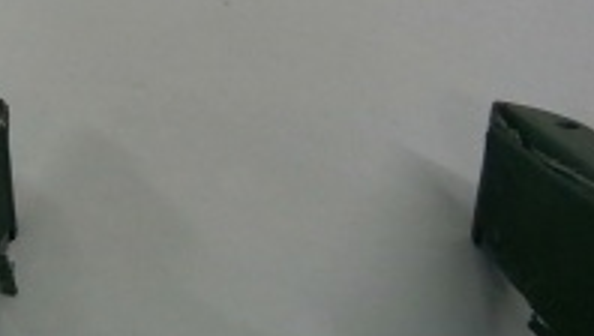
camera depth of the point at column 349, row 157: 13.3 cm
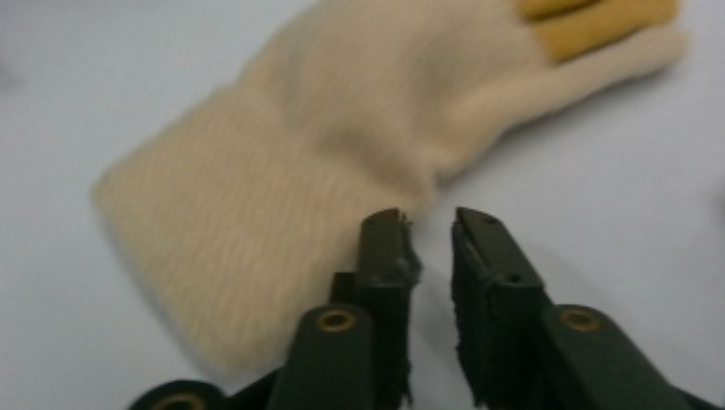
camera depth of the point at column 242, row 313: 10.1 cm
